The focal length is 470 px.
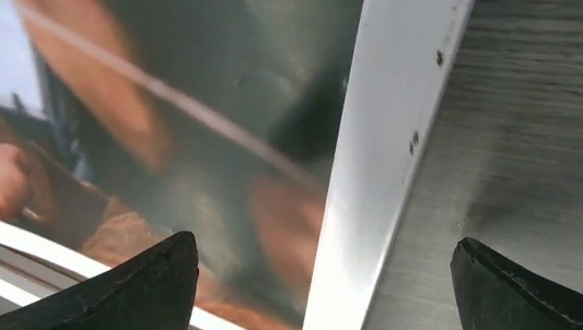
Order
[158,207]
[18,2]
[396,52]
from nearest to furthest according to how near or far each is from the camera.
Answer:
[396,52] < [18,2] < [158,207]

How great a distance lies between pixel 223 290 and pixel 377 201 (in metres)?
0.116

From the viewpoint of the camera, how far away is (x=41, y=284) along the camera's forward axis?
0.871ft

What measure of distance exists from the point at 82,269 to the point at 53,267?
2.1 cm

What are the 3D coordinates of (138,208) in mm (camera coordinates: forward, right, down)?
(211, -66, 19)

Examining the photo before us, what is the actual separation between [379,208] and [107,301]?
0.235 feet

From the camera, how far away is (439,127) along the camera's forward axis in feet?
0.430

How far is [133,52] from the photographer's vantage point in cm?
15.9

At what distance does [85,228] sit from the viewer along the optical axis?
241 mm

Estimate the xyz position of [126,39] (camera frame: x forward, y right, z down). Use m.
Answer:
(0.158, -0.052, -0.040)

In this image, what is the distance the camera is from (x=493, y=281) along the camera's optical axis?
105 mm

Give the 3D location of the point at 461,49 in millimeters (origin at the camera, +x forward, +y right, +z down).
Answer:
(116, 43, -29)

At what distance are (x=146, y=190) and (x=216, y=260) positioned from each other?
4.2 centimetres

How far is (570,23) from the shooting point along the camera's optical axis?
0.102m

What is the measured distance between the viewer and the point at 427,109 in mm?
107

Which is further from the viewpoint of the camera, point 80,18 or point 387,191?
point 80,18

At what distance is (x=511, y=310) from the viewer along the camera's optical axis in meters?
0.095

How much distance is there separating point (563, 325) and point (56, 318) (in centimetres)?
8.6

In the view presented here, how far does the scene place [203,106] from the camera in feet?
0.524

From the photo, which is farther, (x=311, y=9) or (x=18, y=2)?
(x=18, y=2)

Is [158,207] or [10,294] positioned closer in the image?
[158,207]

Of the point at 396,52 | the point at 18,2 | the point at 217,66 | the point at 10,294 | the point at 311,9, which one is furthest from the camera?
the point at 10,294

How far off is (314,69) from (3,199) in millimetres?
205
